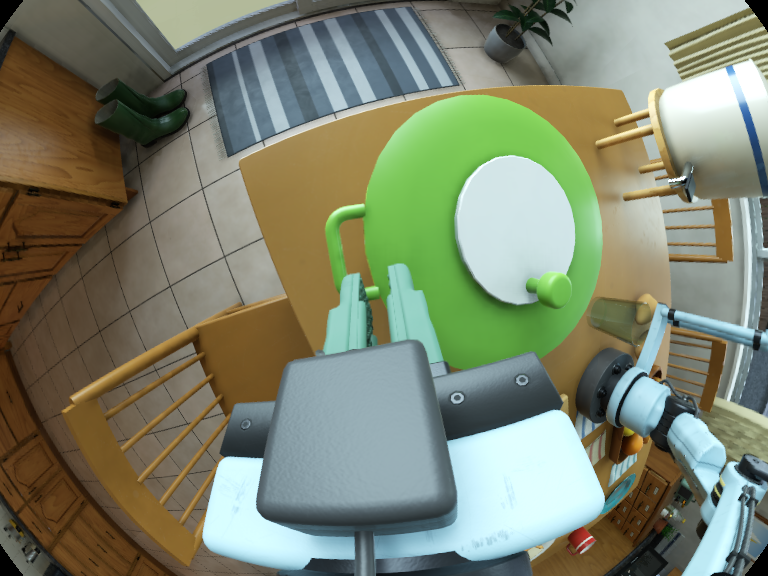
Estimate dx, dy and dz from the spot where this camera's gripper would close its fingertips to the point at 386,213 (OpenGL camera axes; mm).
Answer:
(4, 53, -30)

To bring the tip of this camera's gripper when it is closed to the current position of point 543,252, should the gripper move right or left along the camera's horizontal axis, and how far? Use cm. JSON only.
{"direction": "right", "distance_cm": 13.2}

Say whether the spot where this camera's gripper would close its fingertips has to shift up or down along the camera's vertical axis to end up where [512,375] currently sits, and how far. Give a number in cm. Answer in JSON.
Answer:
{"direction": "down", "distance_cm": 2.2}

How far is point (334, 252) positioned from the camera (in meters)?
0.19

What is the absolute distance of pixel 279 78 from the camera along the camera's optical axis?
924mm

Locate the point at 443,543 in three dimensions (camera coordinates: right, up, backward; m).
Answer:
(0.011, -0.048, -0.036)

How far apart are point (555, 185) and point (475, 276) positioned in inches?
4.41

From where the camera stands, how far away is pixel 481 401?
0.202 feet

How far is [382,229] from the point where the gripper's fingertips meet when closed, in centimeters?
5.3

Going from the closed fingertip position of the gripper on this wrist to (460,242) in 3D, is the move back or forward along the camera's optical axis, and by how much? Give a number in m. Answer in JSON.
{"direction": "forward", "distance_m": 0.030}

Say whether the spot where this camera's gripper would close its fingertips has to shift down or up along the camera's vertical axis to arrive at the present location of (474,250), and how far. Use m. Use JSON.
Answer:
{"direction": "up", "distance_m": 0.028}

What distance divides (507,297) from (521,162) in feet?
0.36

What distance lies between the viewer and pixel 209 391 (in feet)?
3.47

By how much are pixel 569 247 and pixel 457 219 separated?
0.366 ft

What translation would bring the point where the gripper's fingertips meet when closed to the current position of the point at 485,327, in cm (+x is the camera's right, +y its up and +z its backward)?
(8.2, -3.0, -4.9)

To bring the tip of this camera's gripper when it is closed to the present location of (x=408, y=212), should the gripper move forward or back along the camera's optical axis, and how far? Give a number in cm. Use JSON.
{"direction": "forward", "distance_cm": 2.9}

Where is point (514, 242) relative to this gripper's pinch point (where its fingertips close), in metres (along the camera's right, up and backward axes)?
(0.102, 0.036, -0.036)

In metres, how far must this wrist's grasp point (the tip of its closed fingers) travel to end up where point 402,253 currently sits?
0.04

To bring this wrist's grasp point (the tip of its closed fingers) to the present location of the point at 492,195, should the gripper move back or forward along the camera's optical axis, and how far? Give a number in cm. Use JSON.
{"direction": "forward", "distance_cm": 2.8}

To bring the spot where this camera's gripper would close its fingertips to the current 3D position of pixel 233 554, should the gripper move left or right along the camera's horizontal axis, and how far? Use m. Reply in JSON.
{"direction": "left", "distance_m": 0.032}
